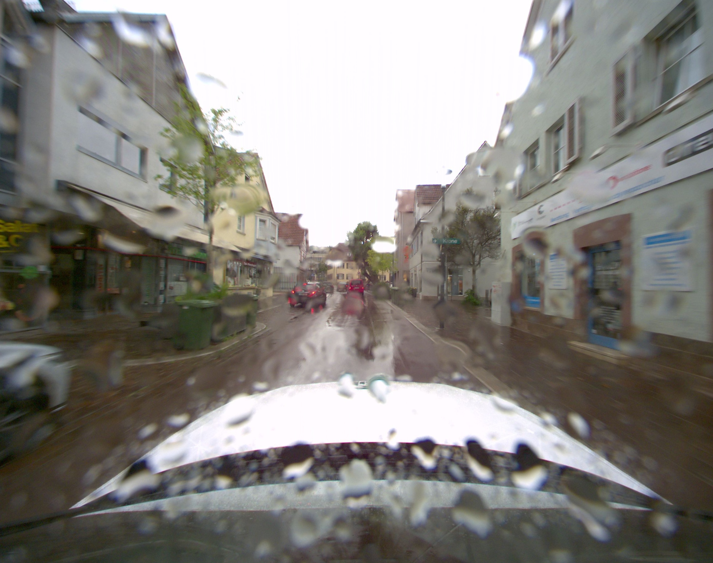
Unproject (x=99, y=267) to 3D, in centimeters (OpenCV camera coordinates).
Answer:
(-877, -41, 893)

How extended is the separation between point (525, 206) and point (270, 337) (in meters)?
8.49

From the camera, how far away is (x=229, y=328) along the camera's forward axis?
23.3 feet

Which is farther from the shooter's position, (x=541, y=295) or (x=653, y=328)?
(x=541, y=295)

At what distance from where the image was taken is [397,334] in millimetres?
7604

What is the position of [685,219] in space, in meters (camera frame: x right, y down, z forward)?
(4.62, -0.85, 3.81)

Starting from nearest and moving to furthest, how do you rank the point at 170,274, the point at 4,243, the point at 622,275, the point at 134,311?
the point at 622,275
the point at 4,243
the point at 134,311
the point at 170,274

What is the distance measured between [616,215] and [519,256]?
12.5 ft

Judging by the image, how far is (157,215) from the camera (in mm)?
9794

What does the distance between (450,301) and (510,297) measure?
9385 mm

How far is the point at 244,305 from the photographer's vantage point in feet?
25.8

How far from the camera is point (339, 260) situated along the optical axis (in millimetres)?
75565

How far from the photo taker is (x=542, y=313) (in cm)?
723

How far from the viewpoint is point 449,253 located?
56.8 ft

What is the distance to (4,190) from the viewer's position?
244 inches

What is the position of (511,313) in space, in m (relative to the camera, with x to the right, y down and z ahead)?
(5.03, 1.11, 8.97)

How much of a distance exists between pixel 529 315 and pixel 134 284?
45.6ft

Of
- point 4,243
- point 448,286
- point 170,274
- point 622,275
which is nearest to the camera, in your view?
point 622,275

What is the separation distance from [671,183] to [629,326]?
2.31m

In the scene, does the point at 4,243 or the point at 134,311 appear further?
the point at 134,311

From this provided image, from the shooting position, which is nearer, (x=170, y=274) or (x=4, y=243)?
(x=4, y=243)

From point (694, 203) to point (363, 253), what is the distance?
3725 cm

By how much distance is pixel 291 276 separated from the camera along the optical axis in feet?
110
